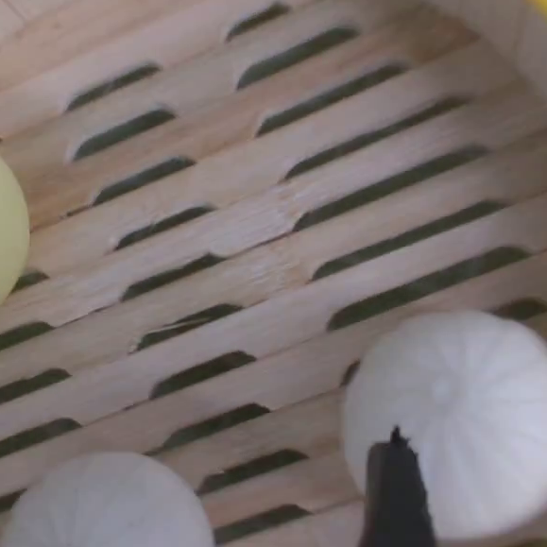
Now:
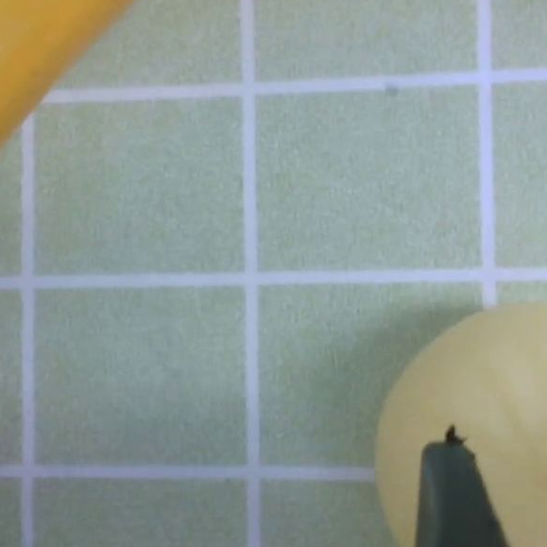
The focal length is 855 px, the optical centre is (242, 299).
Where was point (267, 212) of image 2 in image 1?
out of view
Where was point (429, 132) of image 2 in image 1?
out of view
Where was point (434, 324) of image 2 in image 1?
out of view
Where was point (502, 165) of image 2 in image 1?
out of view
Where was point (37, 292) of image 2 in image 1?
out of view
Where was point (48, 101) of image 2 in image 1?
out of view
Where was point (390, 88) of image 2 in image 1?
out of view
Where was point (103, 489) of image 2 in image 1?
out of view
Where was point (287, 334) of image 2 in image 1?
out of view
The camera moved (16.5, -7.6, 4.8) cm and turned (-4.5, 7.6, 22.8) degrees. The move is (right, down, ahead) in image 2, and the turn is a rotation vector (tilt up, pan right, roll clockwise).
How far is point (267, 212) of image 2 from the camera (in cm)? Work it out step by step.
Same point in image 1: out of view, so can't triangulate
Depth ≈ 17.8 cm
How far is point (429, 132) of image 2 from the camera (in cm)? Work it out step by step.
Same point in image 1: out of view, so can't triangulate
Depth ≈ 17.2 cm
